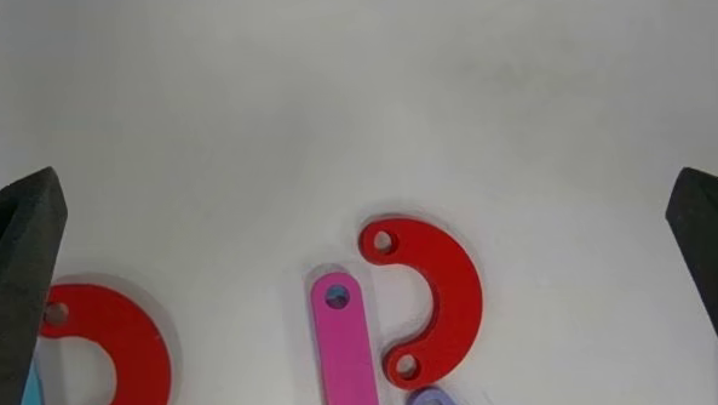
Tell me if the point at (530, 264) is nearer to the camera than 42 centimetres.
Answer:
yes
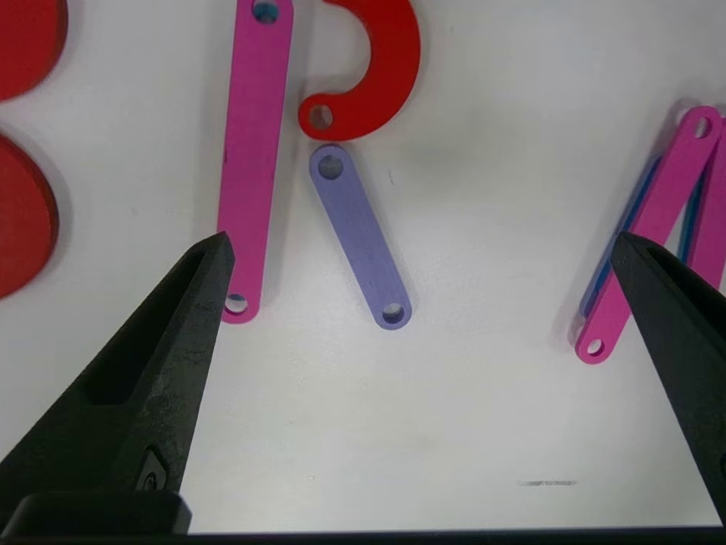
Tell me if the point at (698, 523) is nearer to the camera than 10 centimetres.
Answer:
no
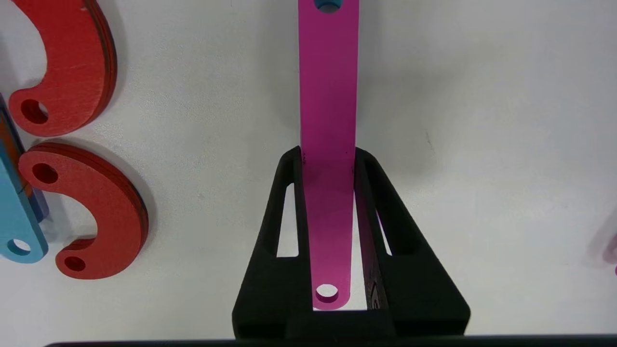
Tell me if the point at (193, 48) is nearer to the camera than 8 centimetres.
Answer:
no
